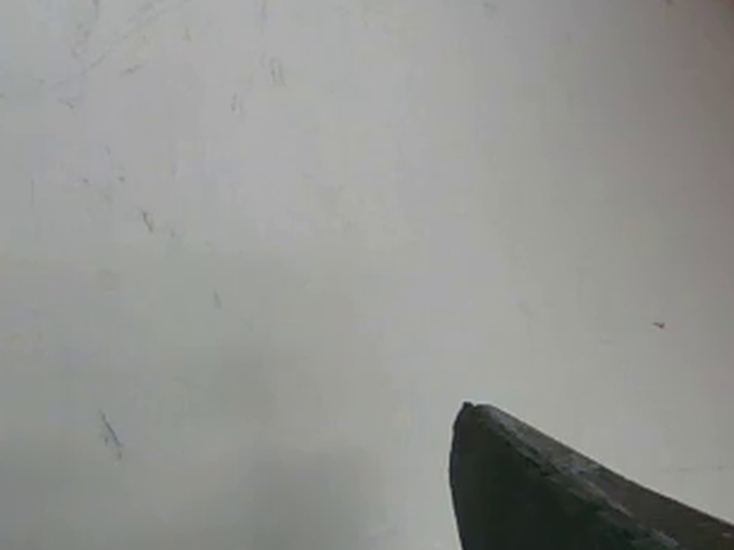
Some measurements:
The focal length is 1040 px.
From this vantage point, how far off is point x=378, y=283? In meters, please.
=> 0.216
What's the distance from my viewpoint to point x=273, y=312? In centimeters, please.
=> 20.9
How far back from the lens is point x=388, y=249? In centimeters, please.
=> 21.9
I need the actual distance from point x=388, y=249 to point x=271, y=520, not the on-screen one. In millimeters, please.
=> 61
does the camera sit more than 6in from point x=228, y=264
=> yes
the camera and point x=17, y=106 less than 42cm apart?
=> yes
